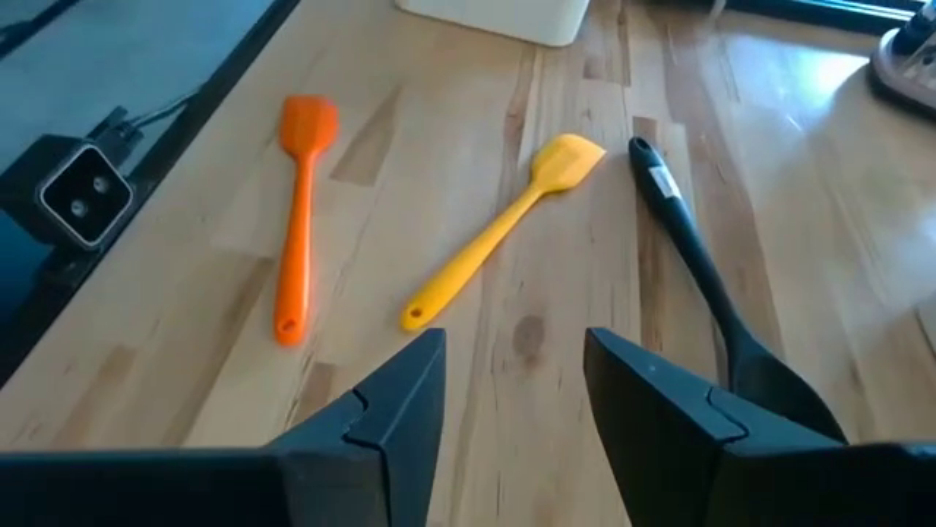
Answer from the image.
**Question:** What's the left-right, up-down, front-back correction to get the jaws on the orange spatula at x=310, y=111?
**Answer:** 133 mm to the left / 39 mm up / 266 mm forward

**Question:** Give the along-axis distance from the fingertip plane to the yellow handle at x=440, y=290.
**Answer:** 151 mm

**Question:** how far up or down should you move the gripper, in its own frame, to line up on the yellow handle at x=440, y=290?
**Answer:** 54 mm down

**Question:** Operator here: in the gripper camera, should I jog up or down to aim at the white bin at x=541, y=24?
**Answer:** up

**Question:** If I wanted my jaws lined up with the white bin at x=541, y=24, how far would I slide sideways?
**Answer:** 47 mm to the right

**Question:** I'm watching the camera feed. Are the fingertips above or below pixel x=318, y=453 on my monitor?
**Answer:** above

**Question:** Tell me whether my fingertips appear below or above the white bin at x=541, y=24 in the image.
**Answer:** below

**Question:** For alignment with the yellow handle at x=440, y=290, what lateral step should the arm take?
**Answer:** 31 mm to the left

